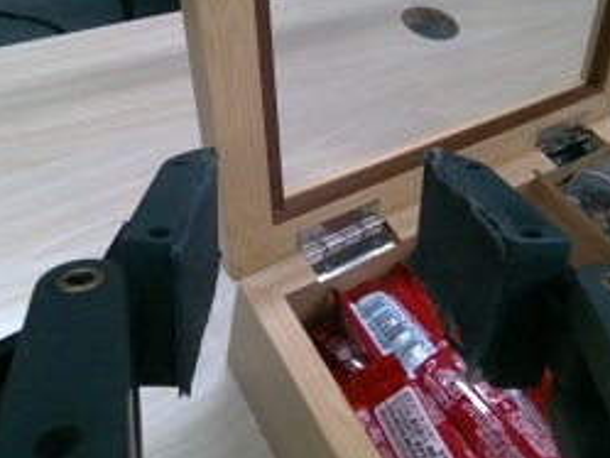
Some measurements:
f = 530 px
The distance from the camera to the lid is 21 centimetres.
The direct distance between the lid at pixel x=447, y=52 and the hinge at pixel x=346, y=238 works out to 8 centimetres.
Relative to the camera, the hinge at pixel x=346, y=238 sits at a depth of 21 centimetres.
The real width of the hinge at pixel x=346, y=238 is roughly 2 centimetres.
